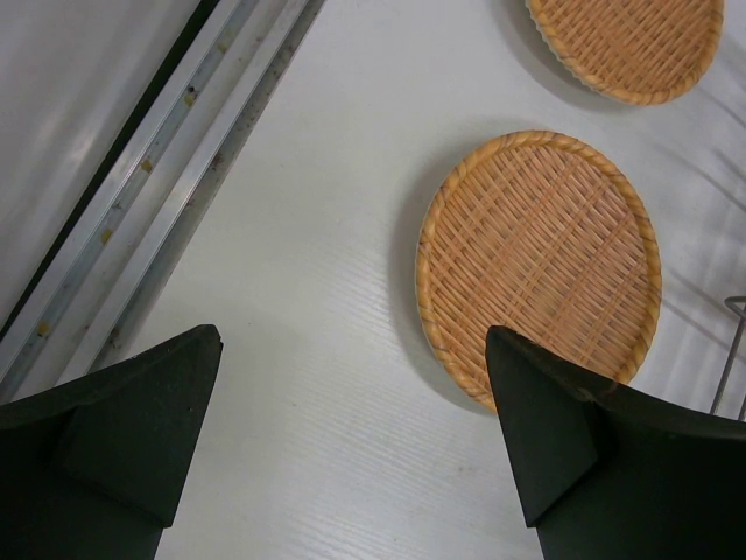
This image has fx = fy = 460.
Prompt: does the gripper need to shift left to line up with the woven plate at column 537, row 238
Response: No

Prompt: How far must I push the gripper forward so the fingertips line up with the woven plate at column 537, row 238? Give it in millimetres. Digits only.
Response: 118

